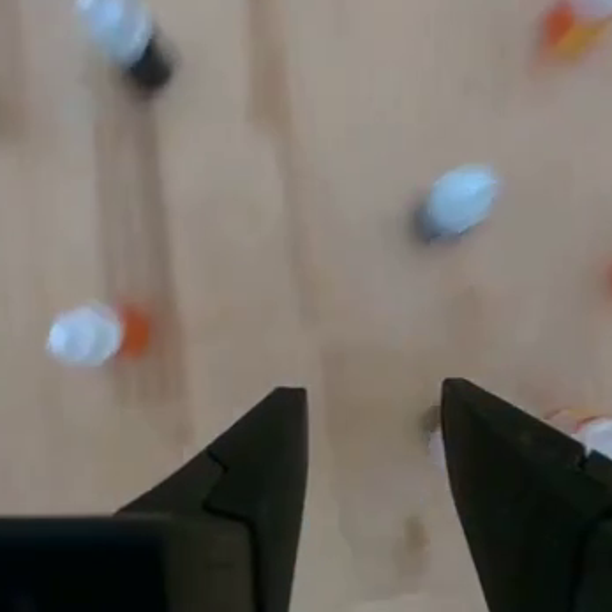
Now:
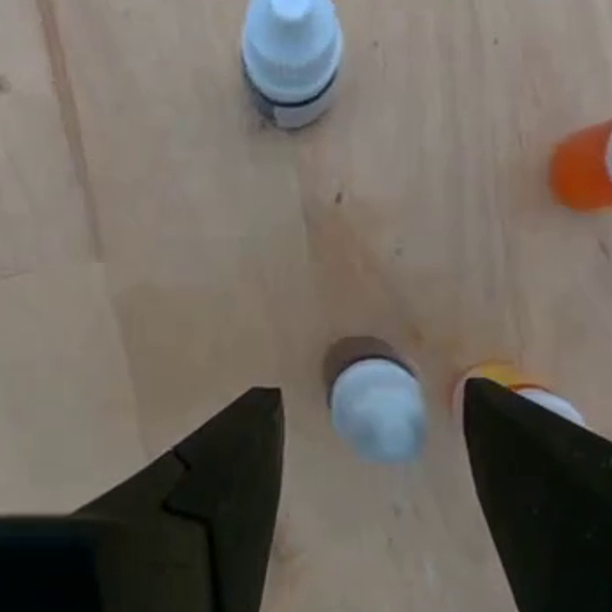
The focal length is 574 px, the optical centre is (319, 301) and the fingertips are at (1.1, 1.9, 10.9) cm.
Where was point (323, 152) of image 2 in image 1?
[461, 261]
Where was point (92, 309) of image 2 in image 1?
[305, 357]
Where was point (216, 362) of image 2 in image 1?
[388, 399]
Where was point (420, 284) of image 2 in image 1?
[525, 349]
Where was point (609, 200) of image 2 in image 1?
out of view
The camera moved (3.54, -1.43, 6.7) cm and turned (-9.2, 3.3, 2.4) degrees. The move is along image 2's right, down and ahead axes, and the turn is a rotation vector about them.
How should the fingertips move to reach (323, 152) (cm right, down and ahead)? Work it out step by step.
Match in image 1: (461, 261)
Lens distortion: small
Corrected for the turn = (461, 261) rotated by (9.2, -3.3, -2.4) degrees = (426, 162)
Disparity in x = 426 − 323 = 103 px
Pixels from centre = 426 − 319 = 107 px
Depth = (focal length × move right − pixels from centre × move ahead) ÷ disparity = (574 × 3.54 − 107 × 6.7) ÷ 103 = (2031.96 − 716.9) ÷ 103 = 1315.06 ÷ 103 = 12.8 cm
Right of the camera = (x − centre x) × depth ÷ focal length = (323 − 319) × 12.8 ÷ 574 = 0.1 cm
Down from the camera = (y − centre y) × depth ÷ focal length = (152 − 301) × 12.8 ÷ 574 = -3.3 cm
From the fingertips = (right, down, depth) − fingertips = (0.1, -3.3, 12.8) − (1.1, 1.9, 10.9) = (-1.0, -5.2, 1.9) cm
Would the fingertips close on that exact spot? no
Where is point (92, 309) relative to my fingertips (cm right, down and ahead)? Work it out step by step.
Match in image 1: (305, 357)
Lens distortion: small
Corrected for the turn = (305, 357) rotated by (9.2, -3.3, -2.4) degrees = (272, 266)
Disparity in x = 272 − 92 = 180 px
Pixels from centre = 272 − 319 = -47 px
Depth = (focal length × move right − pixels from centre × move ahead) ÷ disparity = (574 × 3.54 − (-47) × 6.7) ÷ 180 = (2031.96 − (-314.9)) ÷ 180 = 2346.86 ÷ 180 = 13.0 cm
Right of the camera = (x − centre x) × depth ÷ focal length = (92 − 319) × 13.0 ÷ 574 = -5.1 cm
Down from the camera = (y − centre y) × depth ÷ focal length = (309 − 301) × 13.0 ÷ 574 = 0.2 cm
From the fingertips = (right, down, depth) − fingertips = (-5.1, 0.2, 13.0) − (1.1, 1.9, 10.9) = (-6.2, -1.7, 2.1) cm
Would the fingertips close on that exact spot? no
